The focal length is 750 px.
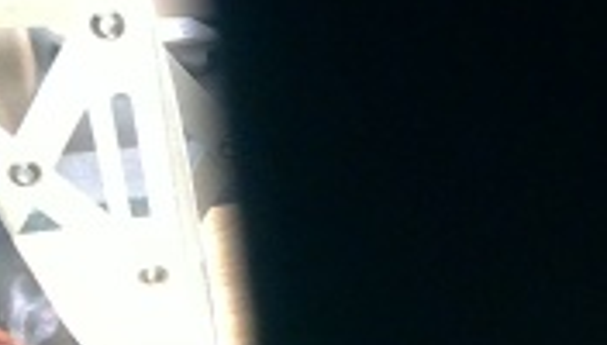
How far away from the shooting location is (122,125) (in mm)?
263

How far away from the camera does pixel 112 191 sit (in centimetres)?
27.5

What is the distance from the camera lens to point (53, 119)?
261 mm

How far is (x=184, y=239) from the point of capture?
29.0cm

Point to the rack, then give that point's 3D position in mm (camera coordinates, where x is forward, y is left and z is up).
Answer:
(105, 184), at (273, 66, -5)

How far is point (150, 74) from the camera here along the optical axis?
252 millimetres

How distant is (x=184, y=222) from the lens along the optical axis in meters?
0.285

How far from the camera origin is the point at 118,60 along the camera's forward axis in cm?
25.1

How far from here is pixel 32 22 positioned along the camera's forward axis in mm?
1421
